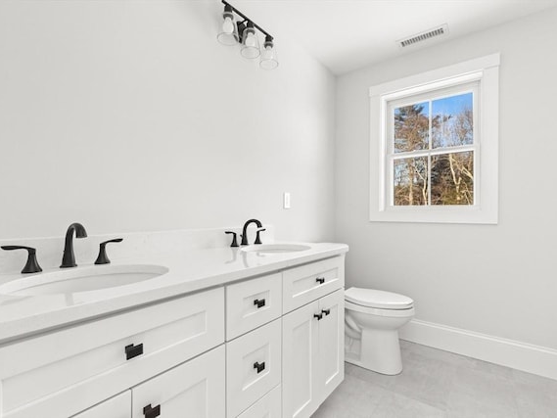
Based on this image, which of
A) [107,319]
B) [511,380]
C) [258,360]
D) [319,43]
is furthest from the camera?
[319,43]

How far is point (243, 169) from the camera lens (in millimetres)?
1808

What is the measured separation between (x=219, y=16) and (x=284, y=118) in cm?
78

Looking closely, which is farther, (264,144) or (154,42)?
(264,144)

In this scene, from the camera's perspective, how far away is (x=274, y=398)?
1124mm

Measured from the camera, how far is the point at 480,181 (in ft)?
7.23

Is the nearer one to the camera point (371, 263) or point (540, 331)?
point (540, 331)

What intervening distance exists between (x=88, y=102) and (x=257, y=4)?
129 centimetres

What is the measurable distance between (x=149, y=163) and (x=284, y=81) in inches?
51.3

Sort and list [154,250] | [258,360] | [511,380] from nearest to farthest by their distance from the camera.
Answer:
[258,360], [154,250], [511,380]

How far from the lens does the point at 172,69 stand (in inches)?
55.7

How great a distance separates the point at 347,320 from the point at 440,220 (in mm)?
1084

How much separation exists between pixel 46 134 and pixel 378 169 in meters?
2.36

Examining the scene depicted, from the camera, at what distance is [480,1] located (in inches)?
74.0

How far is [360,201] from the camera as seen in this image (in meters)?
2.71

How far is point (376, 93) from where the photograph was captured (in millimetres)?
2616

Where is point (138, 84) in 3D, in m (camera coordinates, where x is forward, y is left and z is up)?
(1.27, 0.63, 0.56)

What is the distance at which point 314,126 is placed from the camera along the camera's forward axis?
100 inches

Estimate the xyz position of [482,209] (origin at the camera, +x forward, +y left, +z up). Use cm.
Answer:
(217, -150, -1)

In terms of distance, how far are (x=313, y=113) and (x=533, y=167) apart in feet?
5.30

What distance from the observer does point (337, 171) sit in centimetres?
285

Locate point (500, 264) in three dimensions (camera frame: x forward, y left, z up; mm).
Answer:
(2099, -1581, -398)

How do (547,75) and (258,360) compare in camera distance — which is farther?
(547,75)
